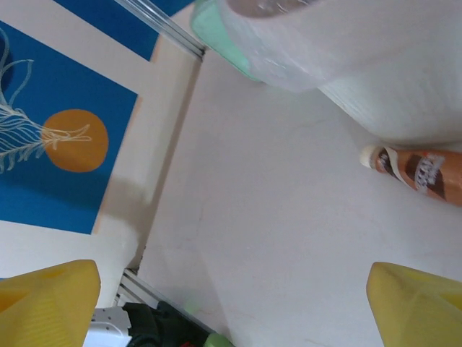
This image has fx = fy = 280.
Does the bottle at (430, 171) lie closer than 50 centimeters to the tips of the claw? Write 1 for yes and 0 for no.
1

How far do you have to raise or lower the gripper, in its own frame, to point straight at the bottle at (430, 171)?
6.8 centimeters down

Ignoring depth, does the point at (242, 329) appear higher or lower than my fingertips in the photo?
lower

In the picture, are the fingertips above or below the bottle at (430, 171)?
below

